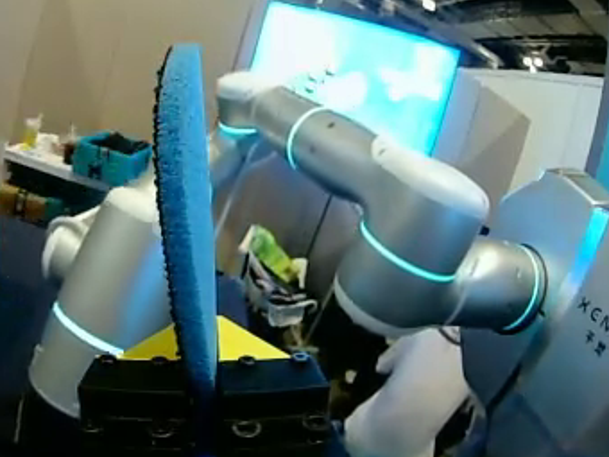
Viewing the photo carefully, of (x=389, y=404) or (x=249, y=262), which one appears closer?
(x=389, y=404)

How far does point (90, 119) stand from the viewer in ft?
7.028

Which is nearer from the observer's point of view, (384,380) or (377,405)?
(377,405)

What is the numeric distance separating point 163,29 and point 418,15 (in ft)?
19.427

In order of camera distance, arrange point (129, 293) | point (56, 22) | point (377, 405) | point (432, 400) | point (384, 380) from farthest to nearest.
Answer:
1. point (56, 22)
2. point (384, 380)
3. point (377, 405)
4. point (432, 400)
5. point (129, 293)

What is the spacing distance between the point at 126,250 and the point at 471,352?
0.546 meters

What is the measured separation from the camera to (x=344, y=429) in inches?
57.88

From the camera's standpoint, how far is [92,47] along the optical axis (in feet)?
6.537

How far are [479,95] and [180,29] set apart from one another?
2059 millimetres

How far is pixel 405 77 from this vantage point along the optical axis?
66.24 inches

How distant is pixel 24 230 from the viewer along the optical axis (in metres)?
0.870

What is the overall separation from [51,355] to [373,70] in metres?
1.812

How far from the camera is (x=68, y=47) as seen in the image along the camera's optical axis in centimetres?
197.3

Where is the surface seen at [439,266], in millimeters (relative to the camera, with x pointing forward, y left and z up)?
(361, -136, -40)

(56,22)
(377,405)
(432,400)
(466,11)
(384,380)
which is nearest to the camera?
(432,400)

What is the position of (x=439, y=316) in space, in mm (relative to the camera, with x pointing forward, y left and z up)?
(393, -152, -98)

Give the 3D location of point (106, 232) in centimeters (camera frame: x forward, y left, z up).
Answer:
(24.2, 13.8, -0.5)

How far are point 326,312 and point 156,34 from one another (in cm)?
203.3

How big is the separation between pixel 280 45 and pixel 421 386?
69.17 inches

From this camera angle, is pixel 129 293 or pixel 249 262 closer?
pixel 129 293

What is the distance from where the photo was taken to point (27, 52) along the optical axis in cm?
192.7

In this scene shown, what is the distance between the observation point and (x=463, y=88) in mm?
2273

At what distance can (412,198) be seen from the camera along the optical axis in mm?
349
